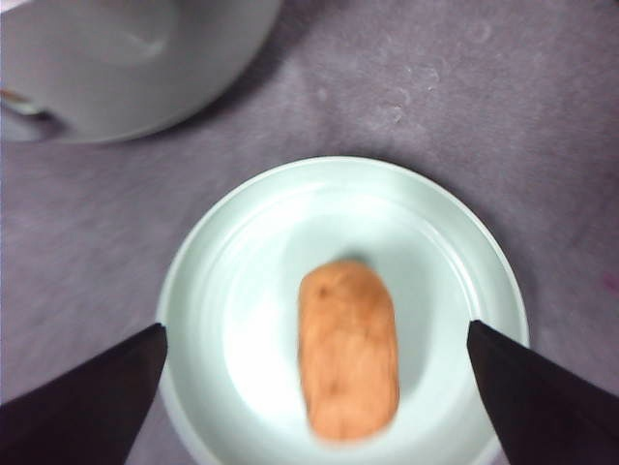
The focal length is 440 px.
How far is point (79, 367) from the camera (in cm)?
9.6
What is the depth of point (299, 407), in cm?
25.1
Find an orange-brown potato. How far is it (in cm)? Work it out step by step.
Position in the image: (346, 320)
Opposite edges: (345, 261), (350, 439)
Size in the image = √((350 - 345)² + (439 - 261)²) = 178 px
Physical size ≈ 8.5 cm
Distance = focal length · physical size / size in the image = 440 · 8.5 / 178 = 21.0 cm
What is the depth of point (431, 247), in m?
0.250
